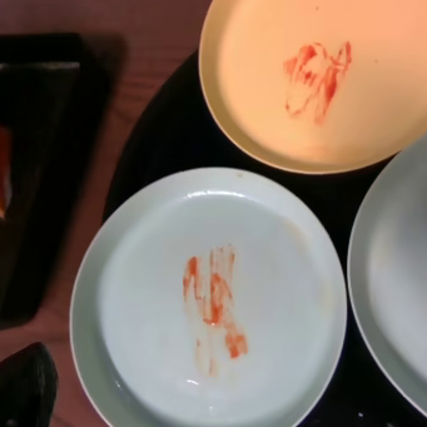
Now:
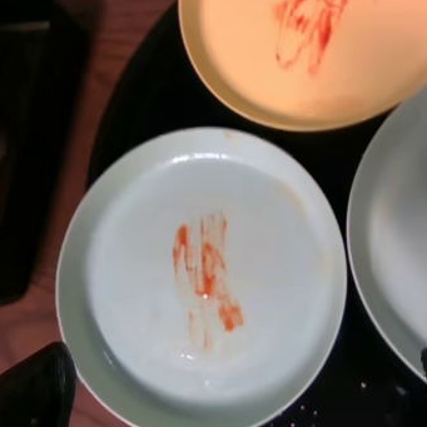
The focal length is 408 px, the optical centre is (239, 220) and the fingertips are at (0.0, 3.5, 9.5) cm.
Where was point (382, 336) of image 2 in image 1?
[380, 367]
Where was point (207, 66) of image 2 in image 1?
[222, 111]
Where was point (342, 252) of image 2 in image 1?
[343, 287]
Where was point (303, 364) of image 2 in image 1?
[302, 394]
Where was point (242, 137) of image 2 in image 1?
[252, 177]
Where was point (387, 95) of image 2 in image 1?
[387, 145]
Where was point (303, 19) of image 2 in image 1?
[311, 74]
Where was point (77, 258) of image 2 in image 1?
[91, 284]
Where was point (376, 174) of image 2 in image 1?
[375, 216]
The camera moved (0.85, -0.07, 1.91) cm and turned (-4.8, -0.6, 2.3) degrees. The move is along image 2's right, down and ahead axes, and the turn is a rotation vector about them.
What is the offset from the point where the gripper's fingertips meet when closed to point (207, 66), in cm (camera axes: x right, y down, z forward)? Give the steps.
Same point in image 1: (222, 111)
Lens distortion: small
Without the rotation = (222, 111) rotated by (4.8, 0.6, -2.3) degrees = (221, 74)
Shift in x = 221 - 207 = 14 px
Pixels from centre = 221 - 239 = -18 px
Depth = (focal length · move right - pixels from centre · move ahead) / shift = (408 · 0.85 - (-18) · 1.91) / 14 = (346.8 - (-34.38)) / 14 = 381.18 / 14 = 27.2 cm
Right of the camera = (x - centre x) · depth / focal length = (207 - 239) · 27.2 / 408 = -2.1 cm
Down from the camera = (y - centre y) · depth / focal length = (66 - 220) · 27.2 / 408 = -10.3 cm
Offset = (right, down, depth) - fingertips = (-2.1, -10.3, 27.2) - (0.0, 3.5, 9.5) = (-2.1, -13.8, 17.7) cm
Would the fingertips close on that exact spot? no
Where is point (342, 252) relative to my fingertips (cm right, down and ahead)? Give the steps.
Same point in image 1: (343, 287)
Lens distortion: small
Without the rotation = (343, 287) rotated by (4.8, 0.6, -2.3) degrees = (348, 248)
Shift in x = 348 - 342 = 6 px, too small to triangulate
Estimated depth ≈ 21.9 cm
Right of the camera = (x - centre x) · depth / focal length = (342 - 239) · 21.9 / 408 = 5.5 cm
Down from the camera = (y - centre y) · depth / focal length = (252 - 220) · 21.9 / 408 = 1.7 cm
Offset = (right, down, depth) - fingertips = (5.5, 1.7, 21.9) - (0.0, 3.5, 9.5) = (5.5, -1.8, 12.4) cm
Would the fingertips close on that exact spot? no
